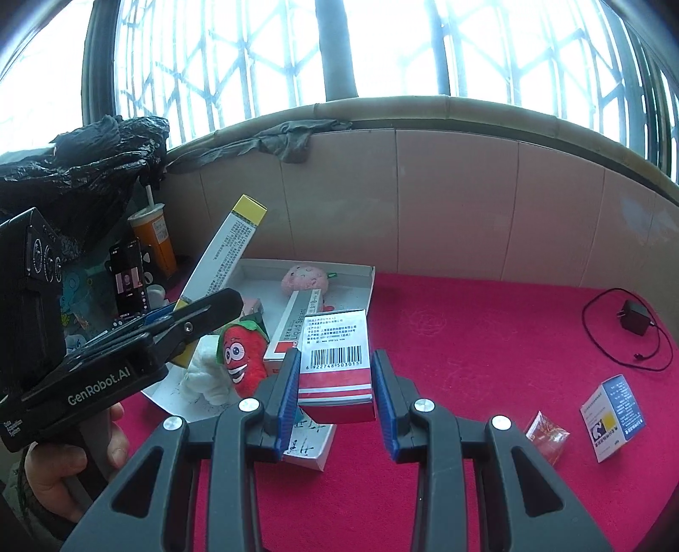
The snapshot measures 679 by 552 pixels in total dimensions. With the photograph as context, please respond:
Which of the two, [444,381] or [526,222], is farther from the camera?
[526,222]

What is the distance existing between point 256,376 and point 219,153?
41.9cm

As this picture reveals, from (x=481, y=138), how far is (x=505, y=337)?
29.4 centimetres

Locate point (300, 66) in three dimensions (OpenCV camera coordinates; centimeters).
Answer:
(-8.7, -54.9, 47.2)

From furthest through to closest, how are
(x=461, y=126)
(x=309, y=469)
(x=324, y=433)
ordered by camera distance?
1. (x=461, y=126)
2. (x=324, y=433)
3. (x=309, y=469)

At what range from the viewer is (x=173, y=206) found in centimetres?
52.3

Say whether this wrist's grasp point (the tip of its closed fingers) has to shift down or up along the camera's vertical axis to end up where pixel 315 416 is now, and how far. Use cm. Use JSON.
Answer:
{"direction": "down", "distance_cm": 2.2}

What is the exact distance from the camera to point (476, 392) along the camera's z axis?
24.6cm

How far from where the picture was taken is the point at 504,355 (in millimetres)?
279

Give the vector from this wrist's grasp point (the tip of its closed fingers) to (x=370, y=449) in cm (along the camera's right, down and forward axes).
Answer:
(3.2, 11.6, 8.5)

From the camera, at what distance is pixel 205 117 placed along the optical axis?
0.60 m

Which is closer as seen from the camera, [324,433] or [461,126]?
[324,433]

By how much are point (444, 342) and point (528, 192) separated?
0.28 metres

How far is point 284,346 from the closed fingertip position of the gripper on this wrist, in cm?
13.2

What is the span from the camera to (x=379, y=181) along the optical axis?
0.39m

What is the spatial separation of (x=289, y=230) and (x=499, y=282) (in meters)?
0.41

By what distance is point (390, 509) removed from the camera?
160mm

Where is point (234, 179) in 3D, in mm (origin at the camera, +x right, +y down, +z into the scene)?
(-194, -211, 450)

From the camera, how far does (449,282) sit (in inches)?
16.81

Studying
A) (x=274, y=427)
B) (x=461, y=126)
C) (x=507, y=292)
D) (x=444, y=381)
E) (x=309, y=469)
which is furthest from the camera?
(x=507, y=292)

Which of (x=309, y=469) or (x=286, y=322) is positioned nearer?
(x=309, y=469)

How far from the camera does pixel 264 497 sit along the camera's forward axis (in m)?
0.18

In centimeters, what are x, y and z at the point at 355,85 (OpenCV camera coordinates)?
(3.9, -39.5, 39.8)

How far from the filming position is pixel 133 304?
359 mm

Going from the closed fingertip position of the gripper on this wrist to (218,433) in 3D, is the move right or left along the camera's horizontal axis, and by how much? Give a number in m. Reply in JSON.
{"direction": "left", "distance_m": 0.034}

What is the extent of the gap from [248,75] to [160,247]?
50.9 centimetres

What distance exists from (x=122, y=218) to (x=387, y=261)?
56.2 cm
